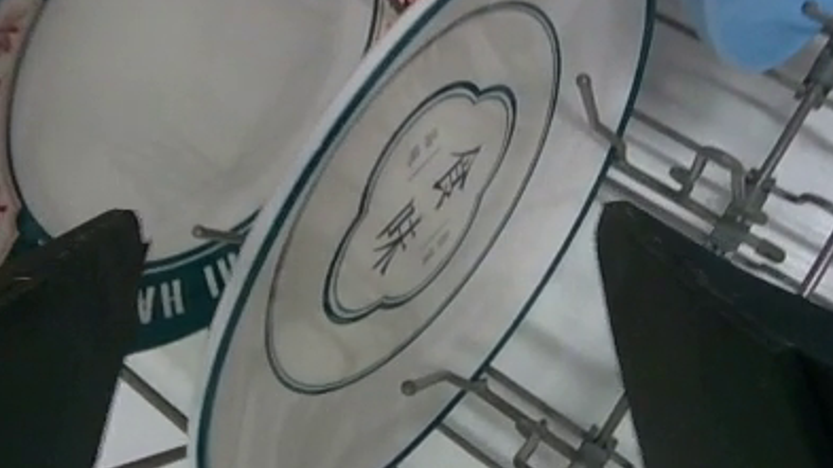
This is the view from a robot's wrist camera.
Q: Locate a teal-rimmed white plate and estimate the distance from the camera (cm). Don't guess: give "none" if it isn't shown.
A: (427, 212), 24 cm
